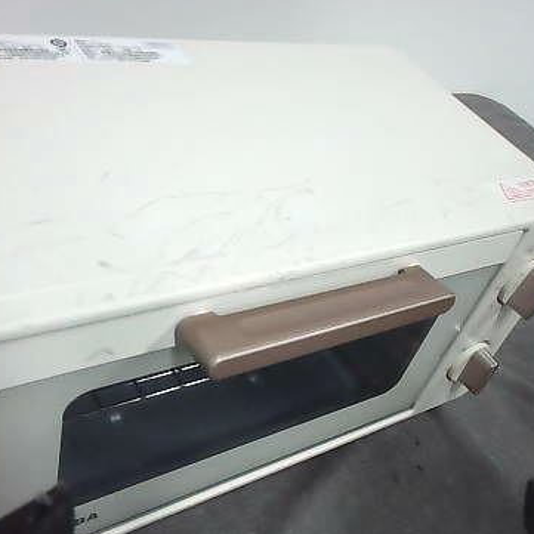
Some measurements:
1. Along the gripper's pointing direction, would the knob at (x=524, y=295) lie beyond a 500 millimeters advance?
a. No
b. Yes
a
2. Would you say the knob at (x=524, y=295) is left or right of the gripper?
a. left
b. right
b
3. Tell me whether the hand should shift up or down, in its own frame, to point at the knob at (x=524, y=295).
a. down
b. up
a
